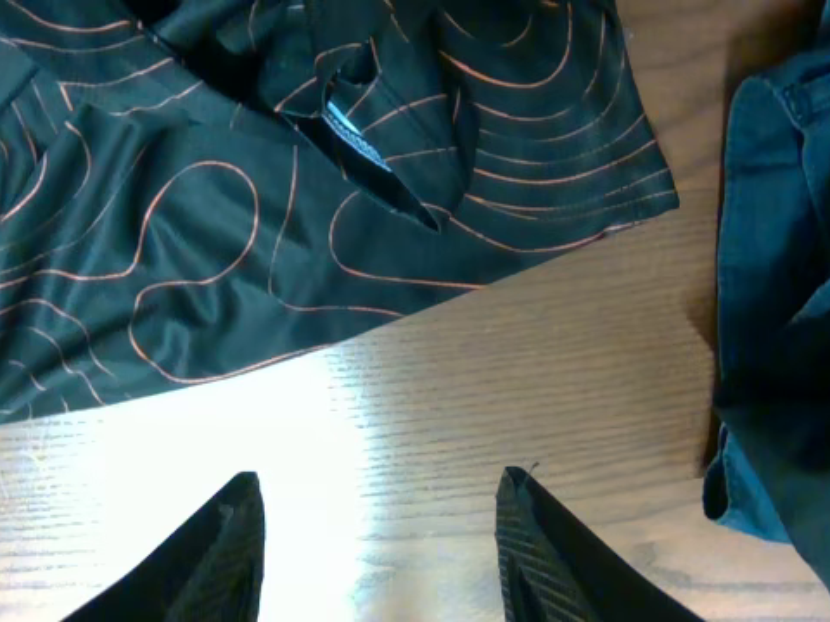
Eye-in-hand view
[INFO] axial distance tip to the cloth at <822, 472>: 8 cm
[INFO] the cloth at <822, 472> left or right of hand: right
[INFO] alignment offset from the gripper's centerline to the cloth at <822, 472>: right: 16 cm / down: 6 cm
